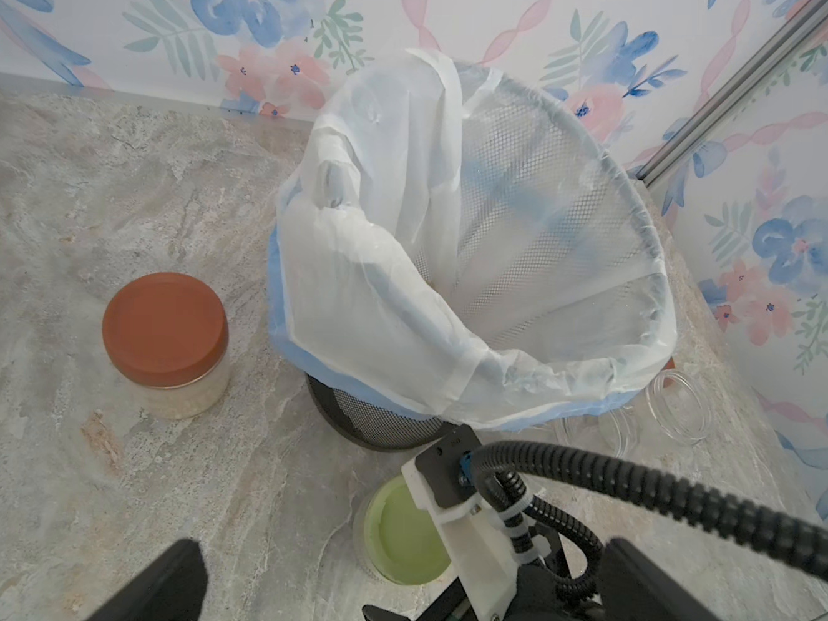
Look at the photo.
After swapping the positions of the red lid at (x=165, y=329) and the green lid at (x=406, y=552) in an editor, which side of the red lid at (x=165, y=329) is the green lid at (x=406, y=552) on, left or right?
left

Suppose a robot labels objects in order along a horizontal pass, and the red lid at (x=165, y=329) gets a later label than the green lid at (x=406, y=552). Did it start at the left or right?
right

